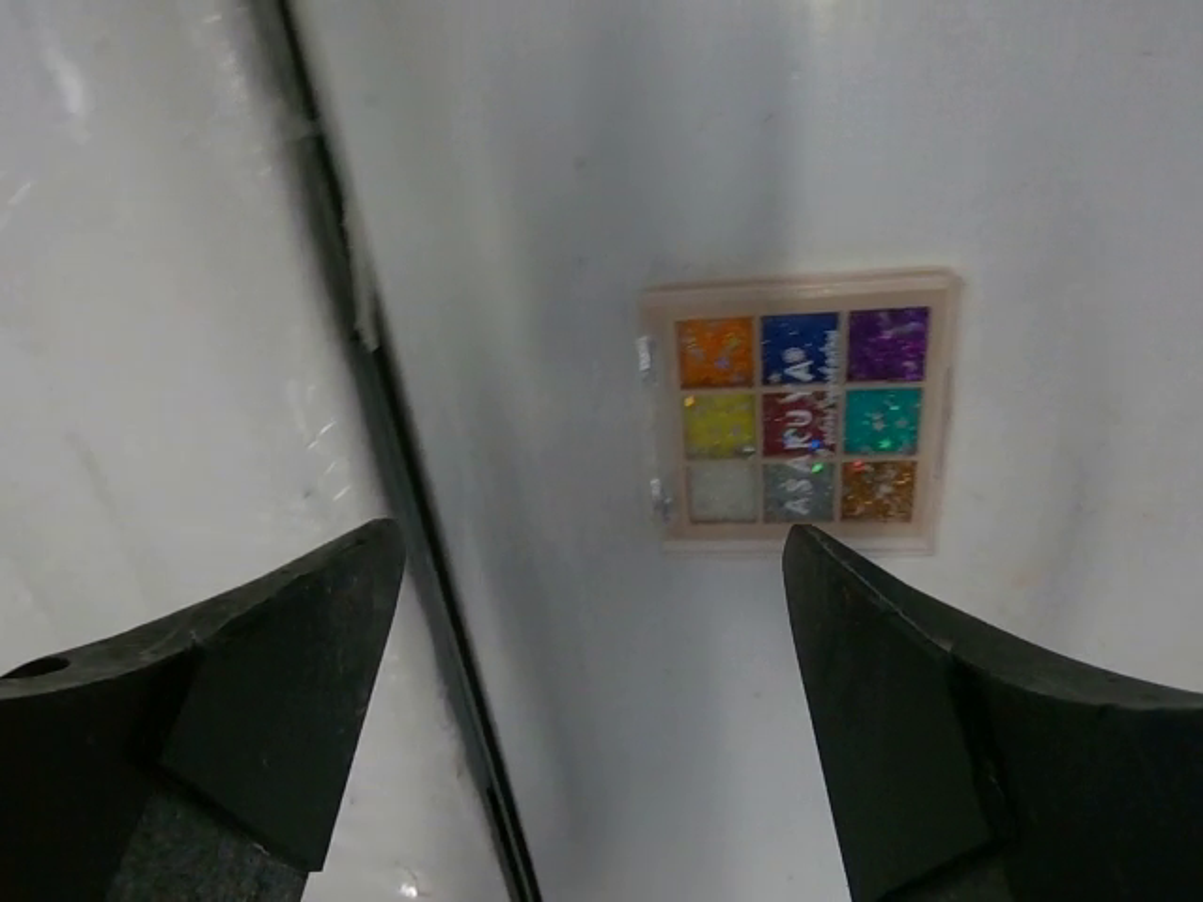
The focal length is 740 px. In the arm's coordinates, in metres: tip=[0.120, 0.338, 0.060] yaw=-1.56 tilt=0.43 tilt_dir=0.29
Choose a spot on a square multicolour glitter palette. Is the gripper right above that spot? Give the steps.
Square multicolour glitter palette: pixel (801, 412)
Where the gripper would land: (620, 438)
Offset right in the picture ≈ 0.045 m
Offset up in the picture ≈ 0.012 m
Picture right, in the arm's axes = (cos(yaw), sin(yaw)) = (cos(-1.56), sin(-1.56)) = (0.011, -1.000)
Picture up, in the arm's axes = (-sin(yaw), cos(yaw)) = (1.000, 0.011)
Move = offset right × picture right + offset up × picture up = 0.045 × (0.011, -1.000) + 0.012 × (1.000, 0.011) = (0.012, -0.045) m
Goal = tip + move = (0.120, 0.338) + (0.012, -0.045) = (0.132, 0.293) m
Distance to move = √(0.012² + (-0.045)²) = 0.047 m
Lined up (within 0.02 m)? 0.047 ≥ 0.02, so no
